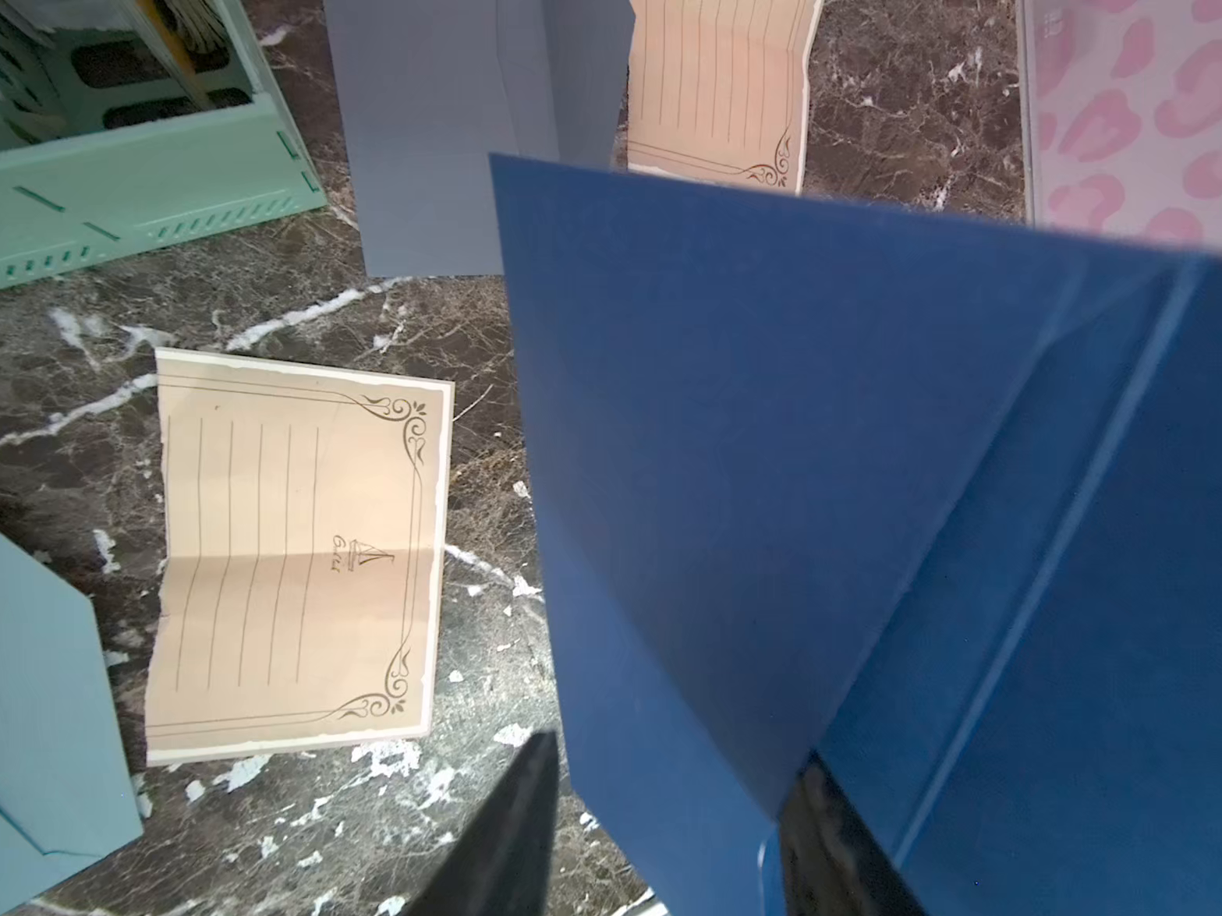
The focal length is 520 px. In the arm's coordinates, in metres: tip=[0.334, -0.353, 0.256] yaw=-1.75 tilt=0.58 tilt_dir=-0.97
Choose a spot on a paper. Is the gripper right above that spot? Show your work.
Paper: at (305, 456)
Where the gripper would land: (496, 530)
Offset right in the picture ≈ -0.094 m
Offset up in the picture ≈ 0.044 m
Picture right, in the arm's axes = (cos(yaw), sin(yaw)) = (cos(-1.75), sin(-1.75)) = (-0.178, -0.984)
Picture up, in the arm's axes = (-sin(yaw), cos(yaw)) = (0.984, -0.178)
Move = offset right × picture right + offset up × picture up = -0.094 × (-0.178, -0.984) + 0.044 × (0.984, -0.178) = (0.060, 0.085) m
New position = tip + move = (0.334, -0.353) + (0.060, 0.085) = (0.394, -0.268) m
Length of the move = √(0.060² + 0.085²) = 0.104 m
Lined up (within 0.02 m)? 0.104 ≥ 0.02, so no
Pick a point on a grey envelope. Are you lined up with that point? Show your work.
Grey envelope: at (466, 79)
Where the gripper would land: (496, 530)
Offset right in the picture ≈ -0.010 m
Offset up in the picture ≈ 0.234 m
Picture right, in the arm's axes = (cos(yaw), sin(yaw)) = (cos(-1.75), sin(-1.75)) = (-0.178, -0.984)
Picture up, in the arm's axes = (-sin(yaw), cos(yaw)) = (0.984, -0.178)
Move = offset right × picture right + offset up × picture up = -0.010 × (-0.178, -0.984) + 0.234 × (0.984, -0.178) = (0.232, -0.032) m
New position = tip + move = (0.334, -0.353) + (0.232, -0.032) = (0.566, -0.385) m
Length of the move = √(0.232² + (-0.032)²) = 0.234 m
Lined up (within 0.02 m)? 0.234 ≥ 0.02, so no
